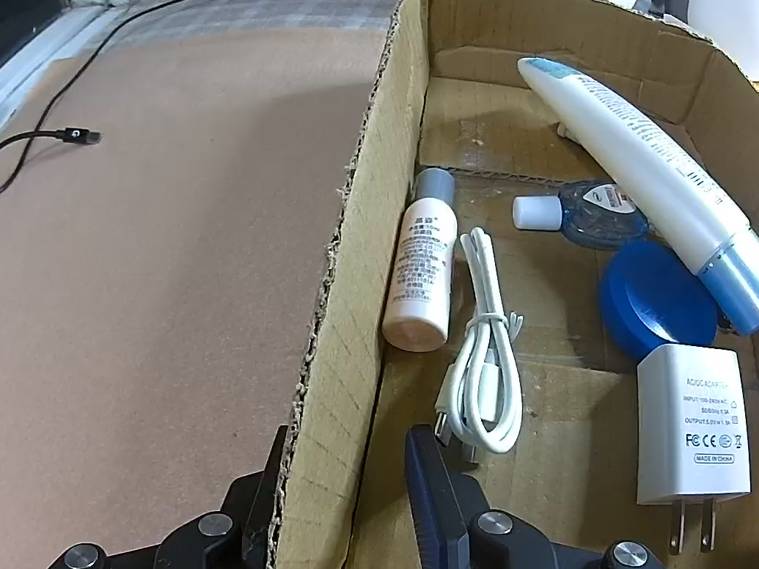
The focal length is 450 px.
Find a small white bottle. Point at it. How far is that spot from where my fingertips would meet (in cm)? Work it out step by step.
Where the fingertips would meet: at (351, 438), depth ≈ 13.1 cm
Small white bottle: at (423, 260), depth ≈ 13.8 cm
Forward = object depth - fingertip depth = 13.8 - 13.1 = 0.7 cm
Right of the fingertips ≈ 2.2 cm
Down from the fingertips ≈ -5.4 cm
Straight-line distance = sqrt(forward^2 + right^2 + down^2) = sqrt(0.7^2 + 2.2^2 + (-5.4)^2) = 5.9 cm
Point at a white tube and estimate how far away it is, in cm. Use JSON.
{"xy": [643, 165], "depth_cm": 12.6}
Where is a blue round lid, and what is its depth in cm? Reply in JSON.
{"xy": [657, 296], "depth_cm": 12.9}
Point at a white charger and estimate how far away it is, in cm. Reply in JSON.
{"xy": [693, 421], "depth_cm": 9.9}
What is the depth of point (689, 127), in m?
0.185
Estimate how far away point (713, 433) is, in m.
0.096
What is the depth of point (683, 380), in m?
0.105
